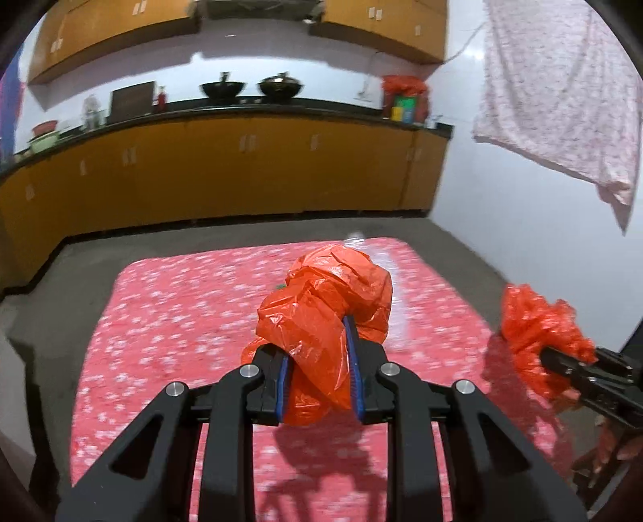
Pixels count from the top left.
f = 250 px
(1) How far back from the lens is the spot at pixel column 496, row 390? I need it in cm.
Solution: 21.1
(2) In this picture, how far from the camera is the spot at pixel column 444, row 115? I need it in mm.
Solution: 1627
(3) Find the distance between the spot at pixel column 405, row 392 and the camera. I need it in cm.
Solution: 6.0
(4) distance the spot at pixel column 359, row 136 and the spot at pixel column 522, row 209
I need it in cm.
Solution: 117.2
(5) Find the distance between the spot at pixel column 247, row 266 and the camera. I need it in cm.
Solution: 37.9
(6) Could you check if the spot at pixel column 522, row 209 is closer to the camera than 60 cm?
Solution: no
